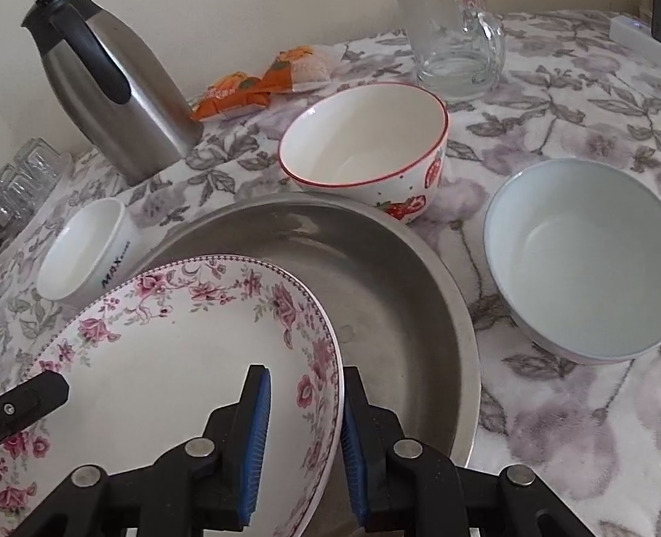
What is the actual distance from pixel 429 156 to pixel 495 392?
5.14 inches

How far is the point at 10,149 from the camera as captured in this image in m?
0.593

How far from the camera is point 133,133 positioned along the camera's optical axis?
1.198 ft

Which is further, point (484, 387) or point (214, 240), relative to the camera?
point (214, 240)

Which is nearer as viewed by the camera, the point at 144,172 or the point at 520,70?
the point at 520,70

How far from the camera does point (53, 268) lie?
29.4cm

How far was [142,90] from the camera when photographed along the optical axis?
0.345 meters

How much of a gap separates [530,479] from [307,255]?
0.173 metres

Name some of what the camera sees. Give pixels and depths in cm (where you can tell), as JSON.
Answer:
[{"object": "glass mug", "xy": [453, 35]}, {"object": "pale grey bowl", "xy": [584, 256], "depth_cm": 17.3}, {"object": "round steel pan", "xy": [413, 274], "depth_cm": 16.7}, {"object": "white square bowl", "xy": [85, 249], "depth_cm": 32.5}, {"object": "red-rimmed strawberry bowl", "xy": [365, 146], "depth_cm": 29.7}]

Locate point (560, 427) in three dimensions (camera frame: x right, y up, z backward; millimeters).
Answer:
(116, -77, -149)

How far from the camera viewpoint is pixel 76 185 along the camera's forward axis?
0.520m

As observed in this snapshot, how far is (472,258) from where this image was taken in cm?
22.0

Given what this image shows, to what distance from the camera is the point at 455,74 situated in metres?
0.292

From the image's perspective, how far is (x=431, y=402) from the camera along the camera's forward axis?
0.470 feet

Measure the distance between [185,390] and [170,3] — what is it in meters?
0.551

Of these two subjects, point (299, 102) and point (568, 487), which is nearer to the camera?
point (568, 487)

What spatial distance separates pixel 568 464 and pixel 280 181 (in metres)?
0.299

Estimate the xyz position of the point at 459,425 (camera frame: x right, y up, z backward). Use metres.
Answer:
(0.046, -0.055, -0.119)
